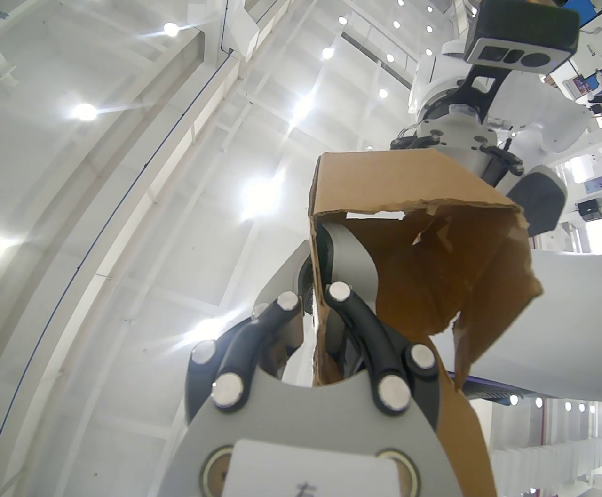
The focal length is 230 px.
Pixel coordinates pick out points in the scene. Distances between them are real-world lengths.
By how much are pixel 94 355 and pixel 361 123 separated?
6793 mm

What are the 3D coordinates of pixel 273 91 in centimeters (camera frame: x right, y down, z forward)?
(-69.0, -304.0, 459.8)

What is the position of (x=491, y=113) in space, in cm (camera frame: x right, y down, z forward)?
(20.2, -13.7, 24.0)

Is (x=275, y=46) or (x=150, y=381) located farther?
(x=275, y=46)

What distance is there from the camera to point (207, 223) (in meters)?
4.212

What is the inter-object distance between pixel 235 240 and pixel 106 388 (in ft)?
11.369

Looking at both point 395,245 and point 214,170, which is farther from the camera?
point 214,170

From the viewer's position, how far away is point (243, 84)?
4.510 meters

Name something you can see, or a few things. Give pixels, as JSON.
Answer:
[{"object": "carton", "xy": [423, 244]}]

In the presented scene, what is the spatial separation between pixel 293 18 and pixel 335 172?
22.542ft

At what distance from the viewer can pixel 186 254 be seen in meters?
4.124

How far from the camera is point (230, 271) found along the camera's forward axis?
421.2 centimetres

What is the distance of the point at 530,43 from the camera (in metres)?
0.132

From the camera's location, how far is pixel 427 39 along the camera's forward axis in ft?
17.859

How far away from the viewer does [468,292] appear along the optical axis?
0.122 meters

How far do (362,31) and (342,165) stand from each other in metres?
7.141

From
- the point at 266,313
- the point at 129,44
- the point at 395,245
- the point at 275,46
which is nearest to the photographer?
the point at 266,313

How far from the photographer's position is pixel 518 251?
0.093 metres
